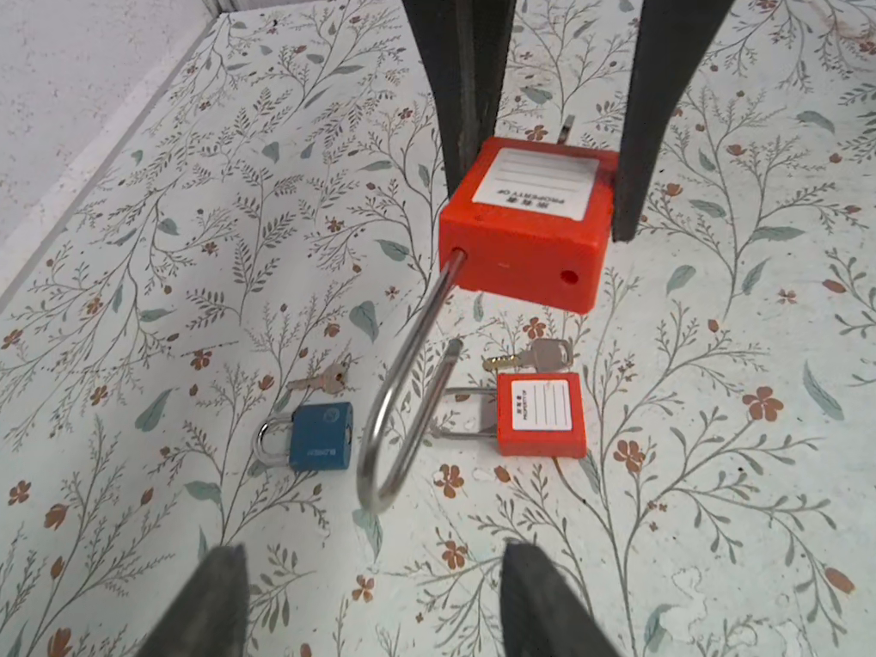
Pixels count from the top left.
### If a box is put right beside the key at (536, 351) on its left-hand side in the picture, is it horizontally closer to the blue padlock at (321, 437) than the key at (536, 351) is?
yes

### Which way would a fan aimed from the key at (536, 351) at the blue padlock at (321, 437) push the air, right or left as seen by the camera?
left

